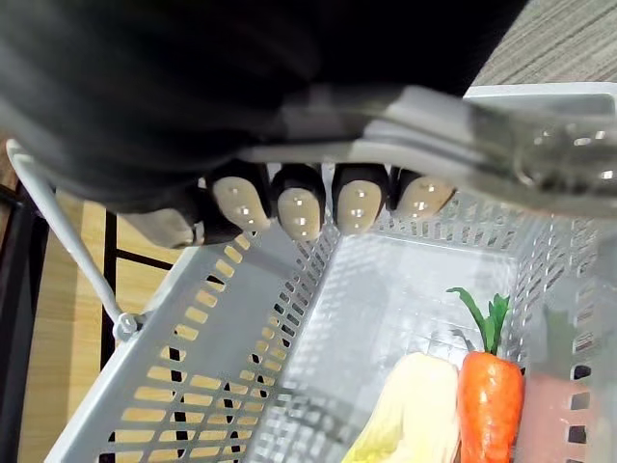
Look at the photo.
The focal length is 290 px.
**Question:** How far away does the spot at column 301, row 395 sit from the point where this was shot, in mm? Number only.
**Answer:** 282

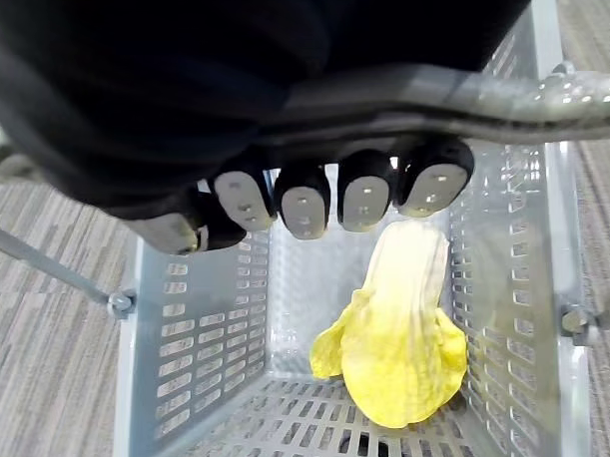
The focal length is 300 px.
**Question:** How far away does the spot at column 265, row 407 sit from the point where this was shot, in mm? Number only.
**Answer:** 280

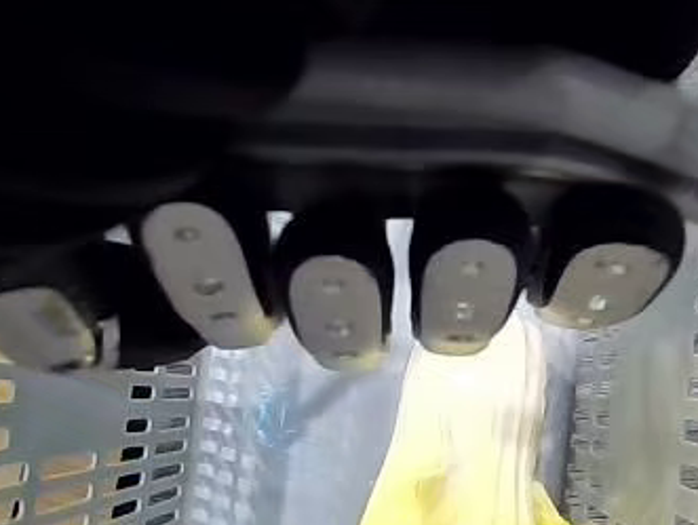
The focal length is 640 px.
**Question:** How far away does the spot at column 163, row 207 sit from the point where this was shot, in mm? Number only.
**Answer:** 73

